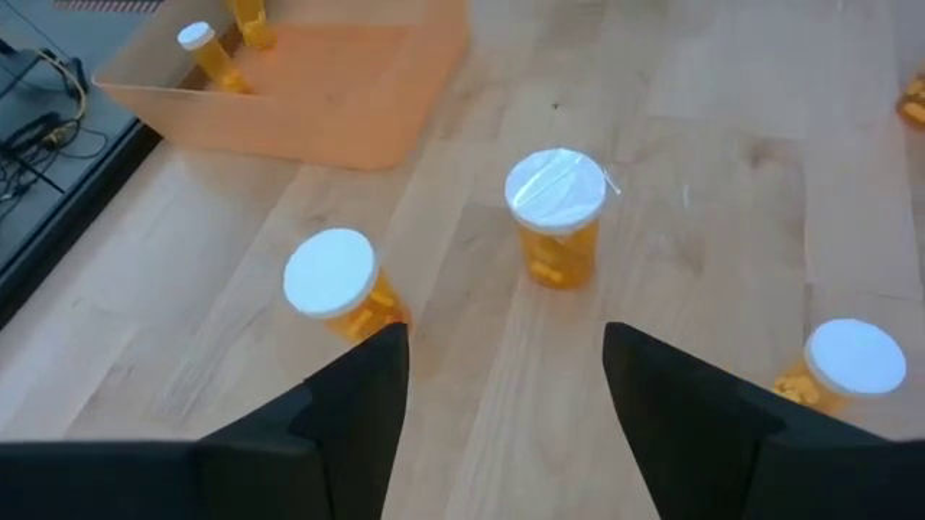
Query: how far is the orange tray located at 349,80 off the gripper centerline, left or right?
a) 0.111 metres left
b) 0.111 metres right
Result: a) 0.111 metres left
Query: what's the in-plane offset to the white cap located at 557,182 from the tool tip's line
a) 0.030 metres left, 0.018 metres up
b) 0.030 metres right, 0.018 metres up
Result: b) 0.030 metres right, 0.018 metres up
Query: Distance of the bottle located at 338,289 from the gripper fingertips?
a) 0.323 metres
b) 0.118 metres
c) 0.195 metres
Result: b) 0.118 metres
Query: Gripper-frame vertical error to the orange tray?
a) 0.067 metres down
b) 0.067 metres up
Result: b) 0.067 metres up
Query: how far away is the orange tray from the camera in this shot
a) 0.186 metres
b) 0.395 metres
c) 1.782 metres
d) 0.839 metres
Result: b) 0.395 metres
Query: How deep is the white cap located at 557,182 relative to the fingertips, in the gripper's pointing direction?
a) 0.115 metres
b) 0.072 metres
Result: a) 0.115 metres
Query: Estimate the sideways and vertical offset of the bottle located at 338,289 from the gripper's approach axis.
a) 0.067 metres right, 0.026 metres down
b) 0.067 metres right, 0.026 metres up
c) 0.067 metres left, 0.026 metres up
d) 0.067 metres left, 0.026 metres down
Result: d) 0.067 metres left, 0.026 metres down
